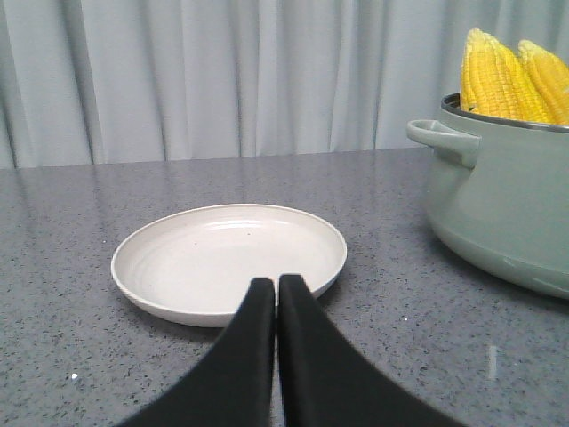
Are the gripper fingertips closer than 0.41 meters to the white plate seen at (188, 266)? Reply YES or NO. YES
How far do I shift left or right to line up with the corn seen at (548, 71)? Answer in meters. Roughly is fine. 0.28 meters right
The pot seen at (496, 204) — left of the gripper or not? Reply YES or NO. NO
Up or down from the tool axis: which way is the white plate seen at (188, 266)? down
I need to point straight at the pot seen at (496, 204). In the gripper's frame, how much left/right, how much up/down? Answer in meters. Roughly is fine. 0.17 meters right, 0.06 meters down
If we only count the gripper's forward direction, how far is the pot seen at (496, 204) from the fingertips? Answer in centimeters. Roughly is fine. 20 centimeters
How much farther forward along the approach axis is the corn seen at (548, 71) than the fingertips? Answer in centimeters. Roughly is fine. 35 centimeters
